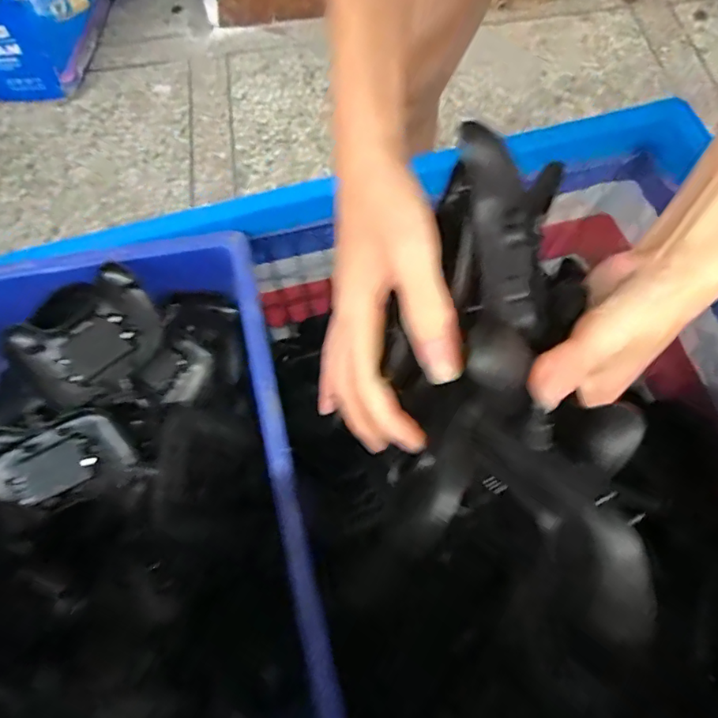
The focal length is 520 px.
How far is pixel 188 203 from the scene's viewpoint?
1015 mm

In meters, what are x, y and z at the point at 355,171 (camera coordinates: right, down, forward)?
(-0.002, -0.088, 0.244)

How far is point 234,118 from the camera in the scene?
3.595 feet

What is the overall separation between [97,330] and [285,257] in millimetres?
206

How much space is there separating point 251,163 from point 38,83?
0.527 m

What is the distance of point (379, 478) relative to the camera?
47.5cm

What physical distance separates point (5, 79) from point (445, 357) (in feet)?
4.379

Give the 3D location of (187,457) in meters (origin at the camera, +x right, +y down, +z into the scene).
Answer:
(-0.130, 0.075, 0.386)

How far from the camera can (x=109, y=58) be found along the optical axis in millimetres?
1166

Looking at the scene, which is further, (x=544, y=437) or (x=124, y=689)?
(x=124, y=689)

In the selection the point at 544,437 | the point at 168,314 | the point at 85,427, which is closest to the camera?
the point at 544,437

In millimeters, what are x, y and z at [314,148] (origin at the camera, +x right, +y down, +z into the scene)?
(-92, -435, 1058)

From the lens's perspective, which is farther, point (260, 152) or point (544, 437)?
point (260, 152)

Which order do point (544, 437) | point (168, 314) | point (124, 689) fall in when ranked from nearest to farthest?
1. point (544, 437)
2. point (124, 689)
3. point (168, 314)

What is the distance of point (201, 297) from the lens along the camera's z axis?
49.7 centimetres

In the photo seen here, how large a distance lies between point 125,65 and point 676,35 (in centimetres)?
122.6

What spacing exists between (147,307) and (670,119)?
0.530 m

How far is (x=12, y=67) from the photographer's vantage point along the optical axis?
106.2 cm

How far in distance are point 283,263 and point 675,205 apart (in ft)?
1.256

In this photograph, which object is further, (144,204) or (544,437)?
(144,204)

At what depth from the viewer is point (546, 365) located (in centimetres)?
20.6

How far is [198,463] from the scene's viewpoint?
15.44 inches

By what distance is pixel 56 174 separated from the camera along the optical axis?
104.2cm
